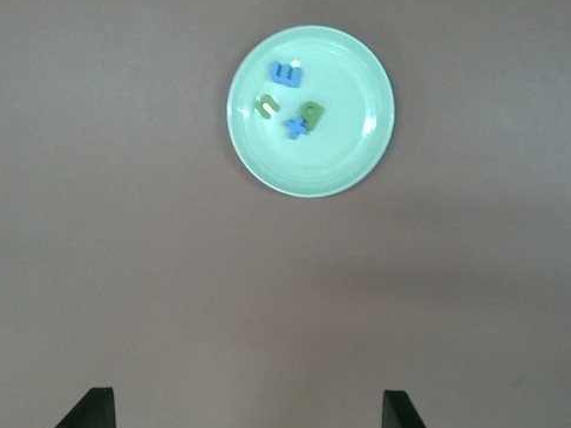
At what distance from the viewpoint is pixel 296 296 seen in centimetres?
62.1

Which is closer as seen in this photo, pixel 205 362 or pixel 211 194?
pixel 211 194

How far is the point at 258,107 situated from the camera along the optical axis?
0.576 meters

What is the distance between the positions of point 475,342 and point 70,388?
23.25 inches

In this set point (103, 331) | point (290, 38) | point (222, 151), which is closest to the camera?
point (290, 38)

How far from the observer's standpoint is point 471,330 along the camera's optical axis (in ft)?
2.052

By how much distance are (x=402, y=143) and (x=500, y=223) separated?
168mm

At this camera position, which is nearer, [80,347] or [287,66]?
[287,66]

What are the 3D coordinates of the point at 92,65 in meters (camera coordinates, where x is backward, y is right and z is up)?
(-0.578, -0.244, 0.187)

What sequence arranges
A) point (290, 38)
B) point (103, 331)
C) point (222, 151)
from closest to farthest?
point (290, 38), point (222, 151), point (103, 331)

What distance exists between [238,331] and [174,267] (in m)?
0.127

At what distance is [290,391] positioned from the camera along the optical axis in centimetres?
64.4

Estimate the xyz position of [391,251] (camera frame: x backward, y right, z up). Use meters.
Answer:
(-0.610, 0.141, -0.051)

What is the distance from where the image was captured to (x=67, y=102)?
58.6cm

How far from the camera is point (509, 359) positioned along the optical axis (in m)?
0.632

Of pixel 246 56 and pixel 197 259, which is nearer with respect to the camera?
pixel 246 56

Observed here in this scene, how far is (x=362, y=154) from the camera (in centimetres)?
57.6

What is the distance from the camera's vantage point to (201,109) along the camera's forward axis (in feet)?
1.918

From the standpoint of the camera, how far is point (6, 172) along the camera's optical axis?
0.601 meters

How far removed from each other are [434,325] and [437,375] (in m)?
0.078

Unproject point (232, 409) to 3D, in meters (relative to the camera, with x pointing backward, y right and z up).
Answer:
(-0.651, -0.078, -0.289)

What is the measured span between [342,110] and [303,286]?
236 mm

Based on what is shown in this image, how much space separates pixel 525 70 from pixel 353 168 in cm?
24.1
